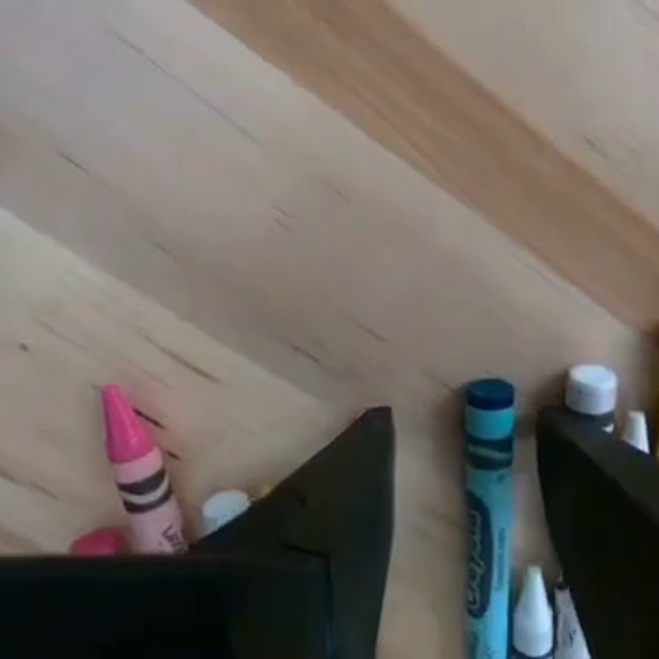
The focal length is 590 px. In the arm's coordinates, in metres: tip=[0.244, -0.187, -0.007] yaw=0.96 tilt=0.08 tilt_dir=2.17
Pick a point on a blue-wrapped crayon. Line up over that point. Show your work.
Blue-wrapped crayon: pixel (486, 495)
Spot straight below the gripper: (476, 429)
Offset right in the image ~ 0.001 m
Offset up in the image ~ -0.012 m
Image right, in the arm's axes = (cos(yaw), sin(yaw)) = (cos(0.96), sin(0.96)) = (0.574, 0.819)
Image up, in the arm's axes = (-sin(yaw), cos(yaw)) = (-0.819, 0.574)
Move = offset right * image right + offset up * image up = 0.001 * (0.574, 0.819) + (-0.012) * (-0.819, 0.574) = (0.010, -0.006) m
Target = tip + move = (0.244, -0.187) + (0.010, -0.006) = (0.254, -0.193) m
Distance to move = sqrt(0.010**2 + (-0.006)**2) = 0.012 m
Lined up before moving (within 0.02 m)? 0.012 < 0.02, so yes
